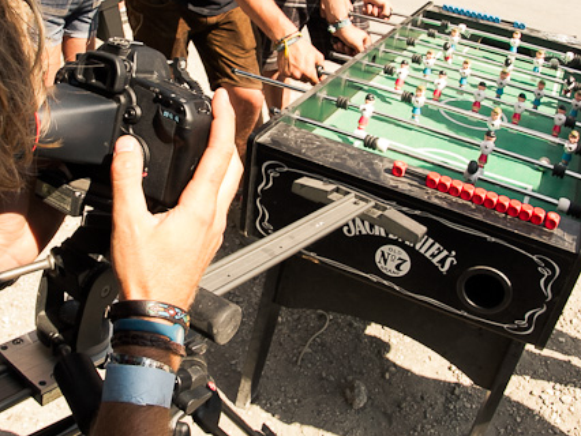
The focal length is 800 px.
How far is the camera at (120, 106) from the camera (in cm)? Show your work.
Endpoints: (56, 78), (207, 146)
Real size ≈ 24.2 cm
Size in pixels = √((207 − 56)² + (146 − 78)²) = 166 px
Distance from the camera = focal length × real size ÷ size in pixels = 800 × 24.2 ÷ 166 = 116.6 cm
